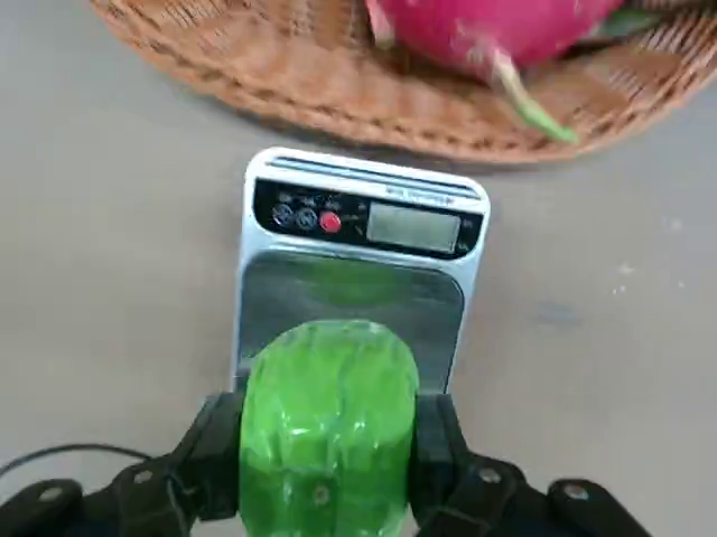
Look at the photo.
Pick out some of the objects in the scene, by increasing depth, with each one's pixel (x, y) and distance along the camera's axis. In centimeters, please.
1. pink dragon fruit: [484, 39]; 16.7 cm
2. brown wicker basket: [314, 64]; 23.2 cm
3. silver digital scale: [324, 236]; 26.6 cm

